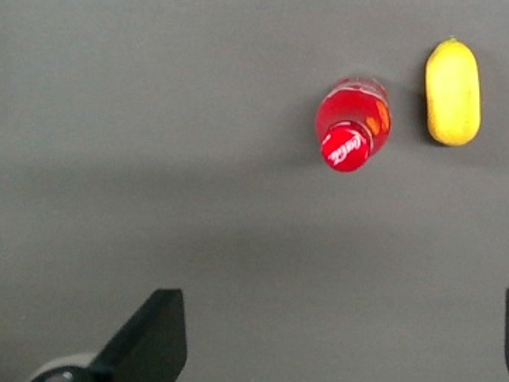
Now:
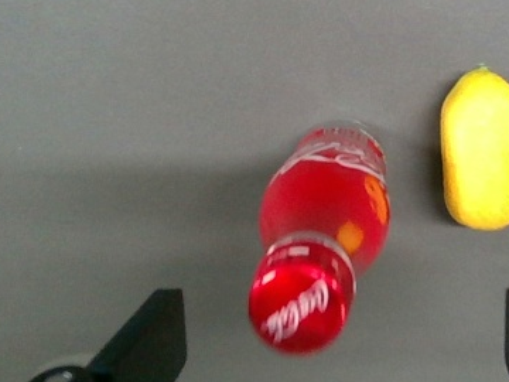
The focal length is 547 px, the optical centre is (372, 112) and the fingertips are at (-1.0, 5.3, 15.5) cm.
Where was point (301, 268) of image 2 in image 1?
[346, 129]
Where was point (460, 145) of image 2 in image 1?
[436, 87]
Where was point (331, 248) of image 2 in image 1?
[361, 125]
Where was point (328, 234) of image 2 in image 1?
[359, 119]
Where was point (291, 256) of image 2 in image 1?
[340, 125]
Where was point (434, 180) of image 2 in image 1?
[421, 114]
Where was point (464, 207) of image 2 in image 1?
[439, 127]
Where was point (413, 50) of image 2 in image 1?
[408, 27]
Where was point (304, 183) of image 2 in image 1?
[342, 101]
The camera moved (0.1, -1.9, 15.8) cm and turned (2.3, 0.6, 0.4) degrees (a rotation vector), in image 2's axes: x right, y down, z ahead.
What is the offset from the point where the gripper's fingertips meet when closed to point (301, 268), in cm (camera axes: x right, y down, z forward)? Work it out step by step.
Same point in image 1: (346, 129)
Lens distortion: small
With the camera's turn undone = (346, 129) rotated by (-2.3, -0.6, -0.4) degrees = (340, 151)
Shift in y = 151 - 268 = -117 px
Pixels from centre = 151 - 112 = 39 px
Depth = (focal length * move down - pixels from centre * move ahead) / shift = (547 * (-1.9) - 39 * 15.8) / (-117) = (-1039.3 - 616.2) / (-117) = -1655.5 / (-117) = 14.1 cm
Right of the camera = (x - centre x) * depth / focal length = (301 - 372) * 14.1 / 547 = -1.8 cm
Down from the camera = (y - centre y) * depth / focal length = (268 - 112) * 14.1 / 547 = 4.0 cm
Offset = (right, down, depth) - fingertips = (-1.8, 4.0, 14.1) - (-1.0, 5.3, 15.5) = (-0.8, -1.3, -1.4) cm
Between the fingers? maybe
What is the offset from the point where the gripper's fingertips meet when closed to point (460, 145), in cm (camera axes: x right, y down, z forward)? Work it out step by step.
Same point in image 1: (436, 87)
Lens distortion: small
With the camera's turn undone = (436, 87) rotated by (-2.3, -0.6, -0.4) degrees = (430, 109)
Shift in y = 109 - 145 = -36 px
Pixels from centre = 109 - 112 = -3 px
Depth = (focal length * move down - pixels from centre * move ahead) / shift = (547 * (-1.9) - (-3) * 15.8) / (-36) = (-1039.3 - (-47.4)) / (-36) = -991.9 / (-36) = 27.6 cm
Right of the camera = (x - centre x) * depth / focal length = (460 - 372) * 27.6 / 547 = 4.4 cm
Down from the camera = (y - centre y) * depth / focal length = (145 - 112) * 27.6 / 547 = 1.7 cm
Offset = (right, down, depth) - fingertips = (4.4, 1.7, 27.6) - (-1.0, 5.3, 15.5) = (5.4, -3.6, 12.1) cm
Between the fingers? no
